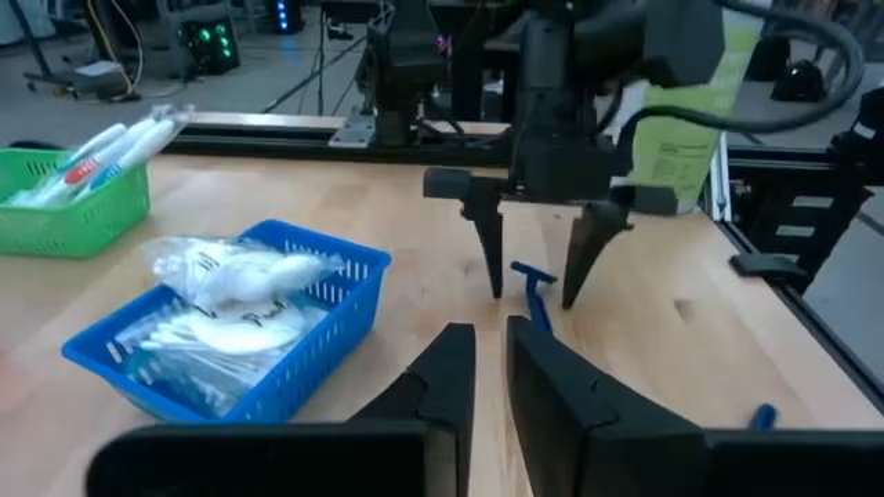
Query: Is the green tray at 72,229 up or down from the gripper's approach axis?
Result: down
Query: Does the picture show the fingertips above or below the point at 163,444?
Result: above
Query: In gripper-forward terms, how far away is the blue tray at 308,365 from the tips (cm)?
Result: 11.6
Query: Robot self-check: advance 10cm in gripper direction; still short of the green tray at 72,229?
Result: yes
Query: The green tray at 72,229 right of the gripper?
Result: no
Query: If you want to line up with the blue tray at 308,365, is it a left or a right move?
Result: left
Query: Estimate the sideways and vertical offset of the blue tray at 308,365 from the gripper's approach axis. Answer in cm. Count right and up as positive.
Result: (-8.7, -8.8)
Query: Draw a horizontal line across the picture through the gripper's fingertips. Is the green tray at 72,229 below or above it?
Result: above
